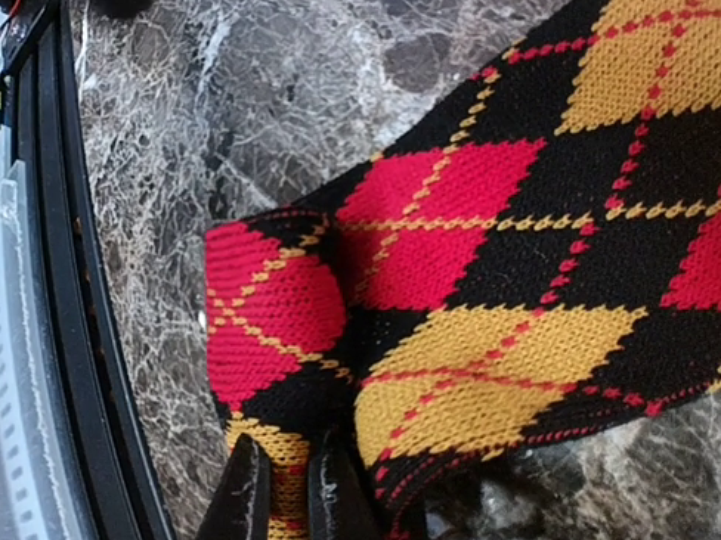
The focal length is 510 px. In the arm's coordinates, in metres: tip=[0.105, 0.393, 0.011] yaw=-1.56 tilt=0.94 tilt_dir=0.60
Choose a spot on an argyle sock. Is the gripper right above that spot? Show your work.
Argyle sock: at (545, 270)
Where the gripper would land: (325, 444)
Offset right in the picture ≈ 0.050 m
Offset up in the picture ≈ 0.033 m
Picture right, in the arm's axes = (cos(yaw), sin(yaw)) = (cos(-1.56), sin(-1.56)) = (0.011, -1.000)
Picture up, in the arm's axes = (-sin(yaw), cos(yaw)) = (1.000, 0.011)
Move = offset right × picture right + offset up × picture up = 0.050 × (0.011, -1.000) + 0.033 × (1.000, 0.011) = (0.034, -0.050) m
Goal = tip + move = (0.105, 0.393) + (0.034, -0.050) = (0.139, 0.343) m
Distance to move = √(0.034² + (-0.050)²) = 0.060 m
Lined up (within 0.02 m)? 0.060 ≥ 0.02, so no
